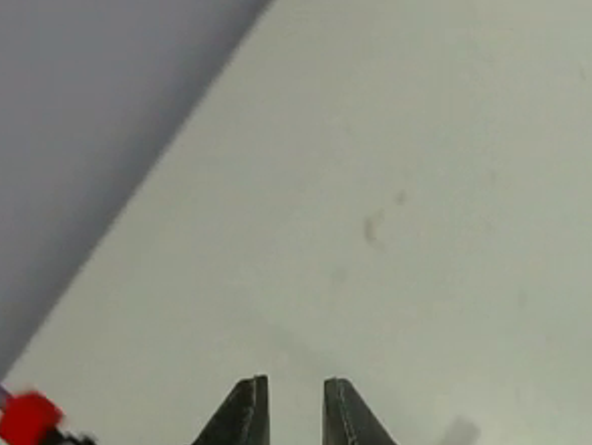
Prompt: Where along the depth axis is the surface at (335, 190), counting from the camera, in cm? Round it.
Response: Its depth is about 63 cm.

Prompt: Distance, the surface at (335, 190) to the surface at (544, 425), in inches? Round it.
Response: 10 in

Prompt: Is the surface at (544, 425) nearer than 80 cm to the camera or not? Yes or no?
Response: Yes

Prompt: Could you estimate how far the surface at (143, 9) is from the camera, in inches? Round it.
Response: Somewhere near 31 in.

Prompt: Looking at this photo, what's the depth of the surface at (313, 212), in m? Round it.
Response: 0.64 m, roughly.

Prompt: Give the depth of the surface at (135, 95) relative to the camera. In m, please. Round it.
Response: It's roughly 0.82 m from the lens.

